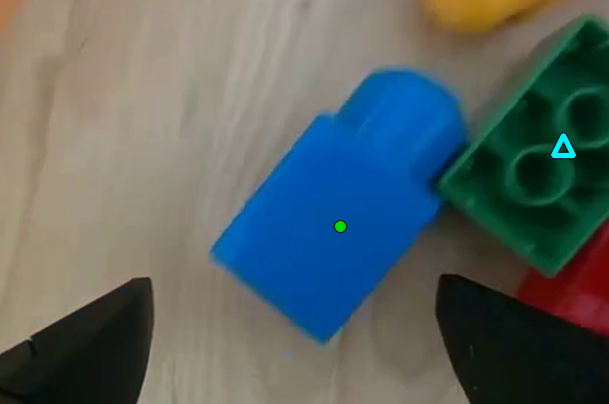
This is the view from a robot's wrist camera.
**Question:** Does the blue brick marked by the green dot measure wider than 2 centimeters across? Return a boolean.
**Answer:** True

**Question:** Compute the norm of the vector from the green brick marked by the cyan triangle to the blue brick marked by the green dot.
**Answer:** 5.2 centimeters.

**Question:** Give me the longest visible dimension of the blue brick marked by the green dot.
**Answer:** 6.3 centimeters.

